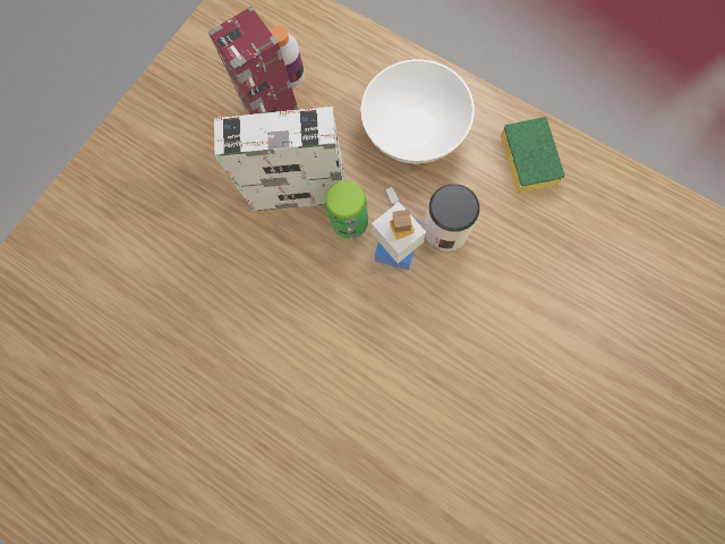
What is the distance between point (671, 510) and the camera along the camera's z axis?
0.750m

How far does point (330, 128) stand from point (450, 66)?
0.368 m

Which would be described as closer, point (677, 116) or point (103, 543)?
point (103, 543)

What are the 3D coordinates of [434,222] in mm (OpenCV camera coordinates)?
(104, -71, 757)

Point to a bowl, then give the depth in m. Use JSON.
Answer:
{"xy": [417, 111], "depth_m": 0.913}

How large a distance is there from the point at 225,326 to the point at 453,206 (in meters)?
0.405

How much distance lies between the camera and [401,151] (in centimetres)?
89.2

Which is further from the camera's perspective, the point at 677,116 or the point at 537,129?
the point at 677,116

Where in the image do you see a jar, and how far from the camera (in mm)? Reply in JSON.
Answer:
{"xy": [347, 209], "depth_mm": 766}

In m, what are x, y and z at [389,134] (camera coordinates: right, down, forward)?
(0.046, -0.238, 0.903)

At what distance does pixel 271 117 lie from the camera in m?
0.692

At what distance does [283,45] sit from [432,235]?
391 millimetres

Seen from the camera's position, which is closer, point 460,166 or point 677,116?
point 460,166

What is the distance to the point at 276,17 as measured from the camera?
97.6cm

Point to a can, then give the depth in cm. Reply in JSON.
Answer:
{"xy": [451, 217], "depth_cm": 75.3}

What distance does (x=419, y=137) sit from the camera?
901 millimetres

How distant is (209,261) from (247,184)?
0.167 metres

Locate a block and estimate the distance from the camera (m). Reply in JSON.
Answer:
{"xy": [401, 220], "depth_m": 0.727}

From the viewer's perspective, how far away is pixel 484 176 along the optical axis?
2.898 ft

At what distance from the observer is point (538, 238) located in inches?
33.60

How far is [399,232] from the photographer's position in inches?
29.43
